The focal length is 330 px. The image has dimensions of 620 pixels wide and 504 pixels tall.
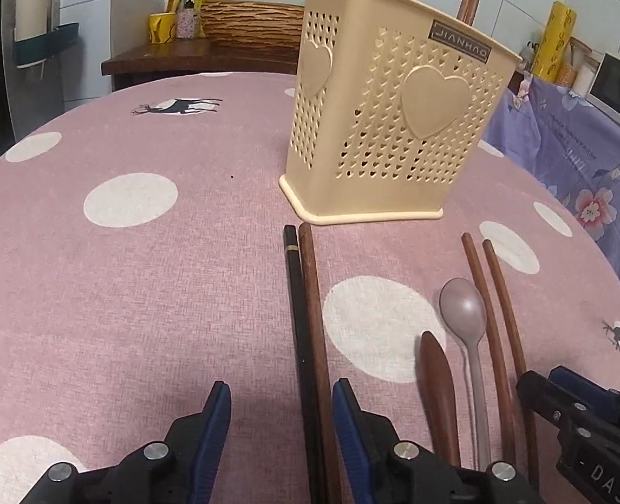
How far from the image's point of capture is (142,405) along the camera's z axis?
11.2cm

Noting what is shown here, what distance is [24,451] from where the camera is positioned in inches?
3.12

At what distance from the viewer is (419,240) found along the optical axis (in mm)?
236

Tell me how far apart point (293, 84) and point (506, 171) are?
359 mm

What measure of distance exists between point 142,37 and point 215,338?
3.454ft

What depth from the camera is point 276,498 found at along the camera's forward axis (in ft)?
0.32

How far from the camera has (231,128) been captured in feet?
1.05

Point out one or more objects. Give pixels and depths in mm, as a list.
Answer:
- brown chopstick [318, 351]: 146 mm
- dark sideboard [194, 56]: 636 mm
- cream perforated utensil holder [389, 119]: 181 mm
- grey plastic spoon [465, 319]: 175 mm
- dark wooden spoon [437, 389]: 137 mm

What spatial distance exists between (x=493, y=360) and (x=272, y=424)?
0.439 ft

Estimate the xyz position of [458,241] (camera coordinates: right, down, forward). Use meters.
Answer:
(0.119, -0.011, 0.250)

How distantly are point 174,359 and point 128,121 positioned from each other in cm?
29.9

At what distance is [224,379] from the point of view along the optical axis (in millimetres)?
130

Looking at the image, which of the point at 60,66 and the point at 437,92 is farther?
the point at 60,66

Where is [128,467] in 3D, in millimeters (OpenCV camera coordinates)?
(-42, 48, 56)

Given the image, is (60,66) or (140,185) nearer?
(140,185)

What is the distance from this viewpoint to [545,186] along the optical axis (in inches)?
32.35

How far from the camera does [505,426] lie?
0.444 feet

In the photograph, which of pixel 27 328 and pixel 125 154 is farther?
pixel 125 154
